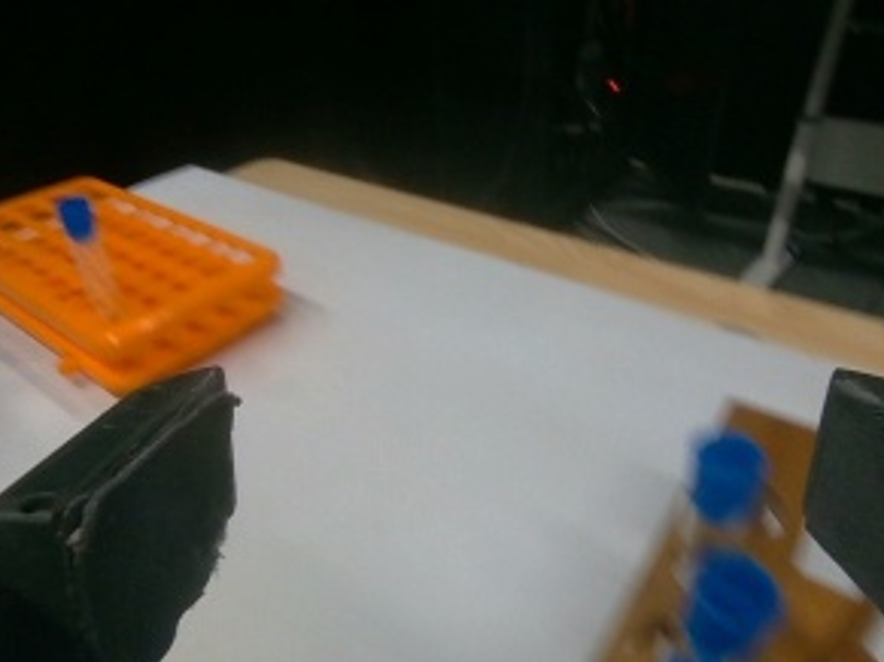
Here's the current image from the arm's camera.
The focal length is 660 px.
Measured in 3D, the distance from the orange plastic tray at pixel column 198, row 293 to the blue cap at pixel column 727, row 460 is 31.7 cm.
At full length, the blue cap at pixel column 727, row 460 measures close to 2.1 cm.
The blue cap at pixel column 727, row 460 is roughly 1.4 cm across.
